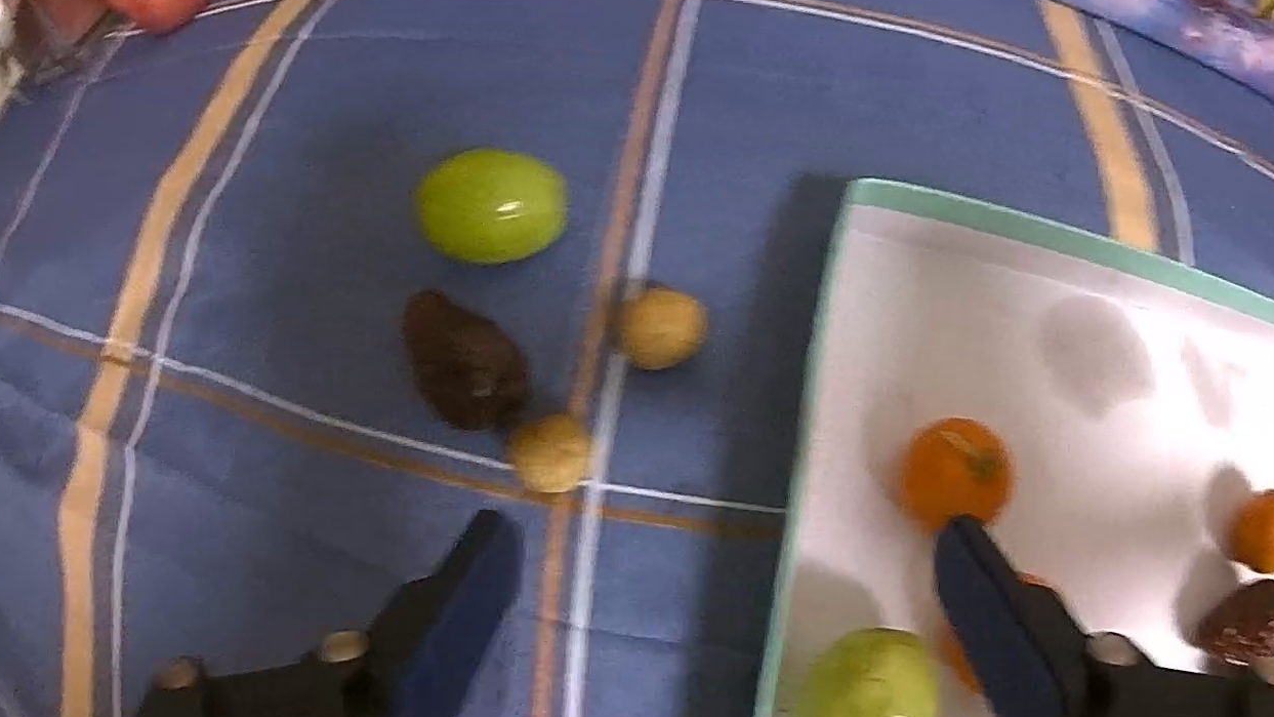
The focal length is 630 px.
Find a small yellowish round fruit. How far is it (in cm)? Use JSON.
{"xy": [661, 324], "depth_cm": 18.6}
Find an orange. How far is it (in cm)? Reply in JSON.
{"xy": [957, 468], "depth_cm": 16.3}
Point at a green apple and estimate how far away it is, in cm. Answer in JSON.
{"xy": [485, 204], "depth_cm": 18.6}
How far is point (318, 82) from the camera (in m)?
0.235
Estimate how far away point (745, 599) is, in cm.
17.8
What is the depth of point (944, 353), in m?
0.207
